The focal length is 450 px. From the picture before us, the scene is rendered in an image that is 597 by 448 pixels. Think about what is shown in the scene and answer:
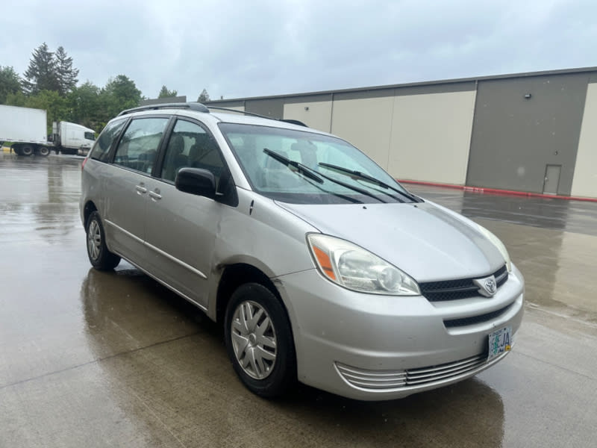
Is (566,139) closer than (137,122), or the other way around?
(137,122)

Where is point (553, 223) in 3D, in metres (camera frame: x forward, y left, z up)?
(12.10, -6.91, 0.01)

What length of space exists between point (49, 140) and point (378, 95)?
97.0ft

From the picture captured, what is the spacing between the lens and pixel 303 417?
2.55 m

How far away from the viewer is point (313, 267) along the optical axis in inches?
91.4

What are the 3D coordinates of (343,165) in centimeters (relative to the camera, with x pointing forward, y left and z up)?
(377, -38, 49)

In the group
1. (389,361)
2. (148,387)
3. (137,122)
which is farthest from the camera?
(137,122)

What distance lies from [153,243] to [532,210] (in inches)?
600

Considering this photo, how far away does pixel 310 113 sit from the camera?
3703cm

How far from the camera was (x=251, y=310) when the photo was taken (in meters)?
2.69

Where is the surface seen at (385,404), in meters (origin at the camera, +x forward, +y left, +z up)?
(2.77, -0.54, -1.12)

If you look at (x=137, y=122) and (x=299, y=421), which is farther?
(x=137, y=122)

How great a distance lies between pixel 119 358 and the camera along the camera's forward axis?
3088 mm

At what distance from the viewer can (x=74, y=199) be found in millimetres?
10930

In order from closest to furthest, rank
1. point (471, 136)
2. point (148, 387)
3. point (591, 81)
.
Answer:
1. point (148, 387)
2. point (591, 81)
3. point (471, 136)

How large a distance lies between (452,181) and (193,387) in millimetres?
29110

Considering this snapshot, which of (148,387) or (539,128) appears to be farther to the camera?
(539,128)

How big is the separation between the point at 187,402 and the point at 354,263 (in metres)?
1.29

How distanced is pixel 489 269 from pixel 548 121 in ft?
88.7

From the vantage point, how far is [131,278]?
488 centimetres

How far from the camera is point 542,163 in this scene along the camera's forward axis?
85.3 feet

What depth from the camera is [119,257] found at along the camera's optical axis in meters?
4.96

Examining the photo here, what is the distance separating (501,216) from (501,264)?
10927 millimetres
